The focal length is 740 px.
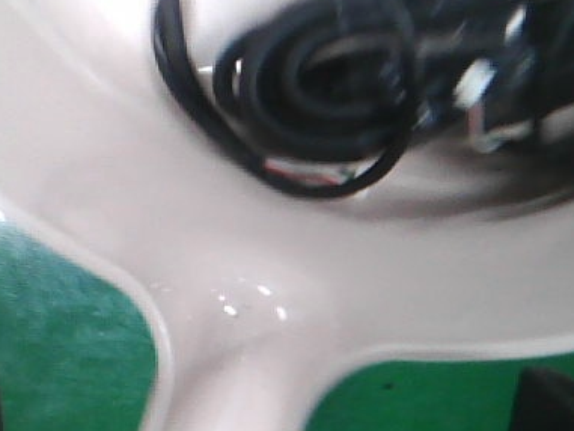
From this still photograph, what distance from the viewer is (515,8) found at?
6.26 inches

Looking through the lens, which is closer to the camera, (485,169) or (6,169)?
(6,169)

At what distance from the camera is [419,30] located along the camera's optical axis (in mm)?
161

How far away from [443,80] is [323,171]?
0.036 metres

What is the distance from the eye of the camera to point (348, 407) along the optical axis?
0.719 feet

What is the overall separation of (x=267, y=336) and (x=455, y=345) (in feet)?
0.110

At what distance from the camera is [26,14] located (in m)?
0.187

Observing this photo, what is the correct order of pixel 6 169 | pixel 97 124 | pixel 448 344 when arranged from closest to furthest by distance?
pixel 448 344, pixel 6 169, pixel 97 124

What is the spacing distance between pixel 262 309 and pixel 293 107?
5.0 centimetres

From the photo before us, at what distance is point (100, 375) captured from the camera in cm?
21.8

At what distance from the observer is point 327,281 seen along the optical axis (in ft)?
0.497

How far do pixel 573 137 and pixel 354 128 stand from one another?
0.174 ft

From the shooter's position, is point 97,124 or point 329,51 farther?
point 97,124

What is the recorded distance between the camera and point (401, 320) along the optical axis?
14.0cm

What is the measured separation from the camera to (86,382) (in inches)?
8.61

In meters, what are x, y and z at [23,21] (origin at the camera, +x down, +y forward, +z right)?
(-0.048, 0.186, -0.066)

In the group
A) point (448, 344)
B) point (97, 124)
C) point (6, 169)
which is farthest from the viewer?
point (97, 124)

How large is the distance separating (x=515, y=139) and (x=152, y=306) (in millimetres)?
95

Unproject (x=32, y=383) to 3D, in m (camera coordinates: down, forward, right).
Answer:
(0.050, 0.219, -0.075)

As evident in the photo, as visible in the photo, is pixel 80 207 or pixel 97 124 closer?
pixel 80 207

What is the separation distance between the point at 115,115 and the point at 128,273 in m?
0.056

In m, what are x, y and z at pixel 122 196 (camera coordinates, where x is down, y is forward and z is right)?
(-0.004, 0.167, -0.037)

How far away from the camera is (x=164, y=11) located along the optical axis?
0.178 meters
